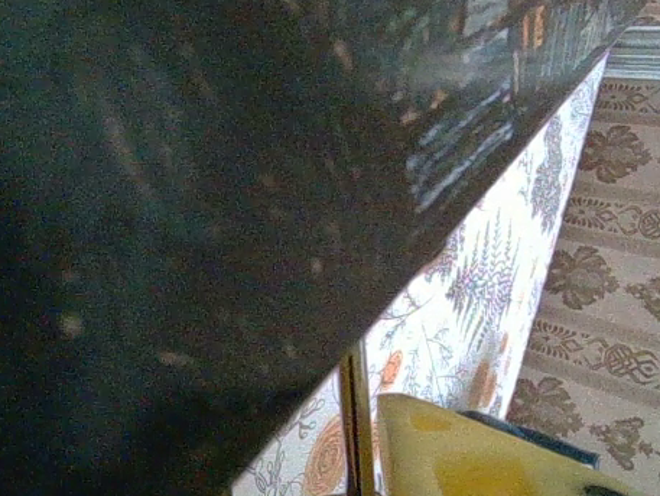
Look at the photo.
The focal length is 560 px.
Q1. Where along the depth axis is the silvery shackle at [354, 435], counting from the camera?
A1. Approximately 3.3 in

Q2. closer to camera: the point at [485, 376] or the point at [194, 369]?
A2. The point at [194, 369]

Q3. Does the dark box wall at [109, 154] lie farther from the camera than the point at [613, 142]? Return a boolean.
A3. False

